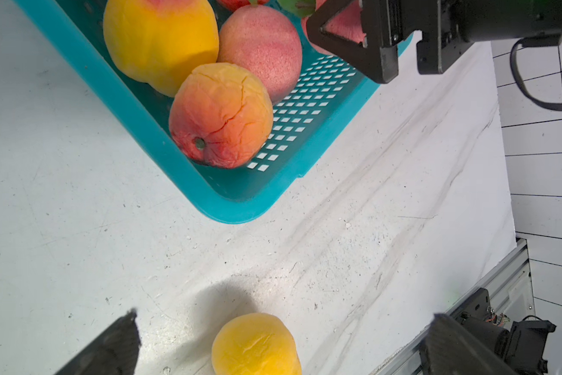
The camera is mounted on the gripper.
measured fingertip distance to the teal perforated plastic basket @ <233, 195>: 9.4 cm
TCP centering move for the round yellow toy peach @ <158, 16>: left by 7.3 cm and up by 8.3 cm
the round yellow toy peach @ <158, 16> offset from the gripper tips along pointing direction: 14.0 cm
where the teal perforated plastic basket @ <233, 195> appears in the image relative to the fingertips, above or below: above
